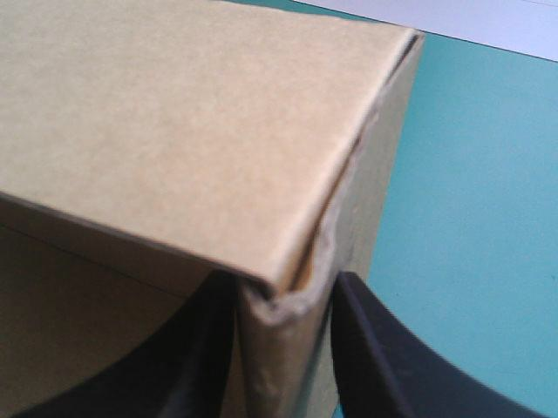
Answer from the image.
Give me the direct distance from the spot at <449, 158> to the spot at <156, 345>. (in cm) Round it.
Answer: 28 cm.
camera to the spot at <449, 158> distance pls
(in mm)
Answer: 316 mm.
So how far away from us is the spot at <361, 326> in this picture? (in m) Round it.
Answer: 0.09 m.
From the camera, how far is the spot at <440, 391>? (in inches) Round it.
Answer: 3 in.
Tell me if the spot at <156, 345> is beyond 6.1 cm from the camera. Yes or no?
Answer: Yes.
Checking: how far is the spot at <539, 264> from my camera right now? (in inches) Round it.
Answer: 10 in.
